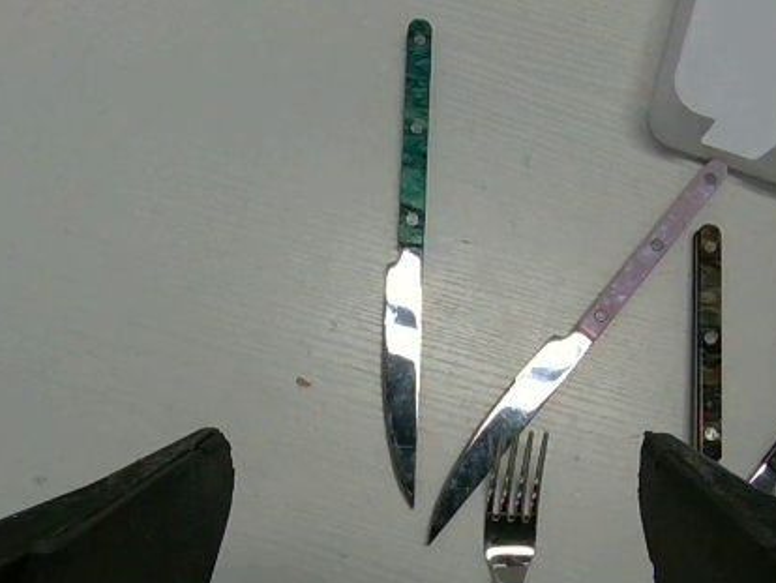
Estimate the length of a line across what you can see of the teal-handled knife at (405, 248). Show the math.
Real size ~ 22.1 cm
Opposite edges: (397, 476), (414, 21)
Apparent size = sqrt((414 - 397)**2 + (476 - 21)**2) = 455 px
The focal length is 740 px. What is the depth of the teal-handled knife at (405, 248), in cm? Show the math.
Distance from the camera = focal length * real size / apparent size = 740 * 22.1 / 455 = 35.9 cm
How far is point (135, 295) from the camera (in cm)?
33.4
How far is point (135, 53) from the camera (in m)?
0.350
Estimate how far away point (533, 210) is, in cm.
36.0
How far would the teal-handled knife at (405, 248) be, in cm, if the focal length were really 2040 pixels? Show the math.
Distance from the camera = focal length * real size / apparent size = 2040 * 22.1 / 455 = 99.1 cm
